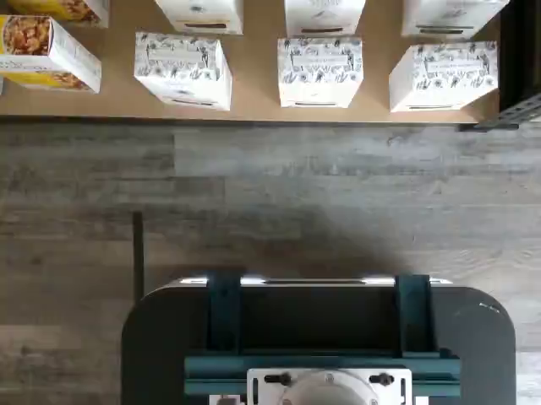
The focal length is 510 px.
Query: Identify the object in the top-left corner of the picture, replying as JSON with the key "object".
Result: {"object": "yellow and white box with a food picture"}
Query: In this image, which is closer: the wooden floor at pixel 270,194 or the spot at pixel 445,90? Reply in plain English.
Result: The spot at pixel 445,90 is closest.
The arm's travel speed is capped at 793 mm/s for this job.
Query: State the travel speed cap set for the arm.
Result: The arm's travel speed is capped at 793 mm/s.
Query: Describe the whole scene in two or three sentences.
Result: The camera looks down at a brown shelf holding rows of mostly white boxes, with yellow boxes showing food pictures at the left. Below the shelf is a grey-brown wood-look floor. At the bottom is a dark, rounded piece of equipment with teal bars and a pale metal plate.
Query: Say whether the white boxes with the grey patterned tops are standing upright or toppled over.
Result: Standing upright
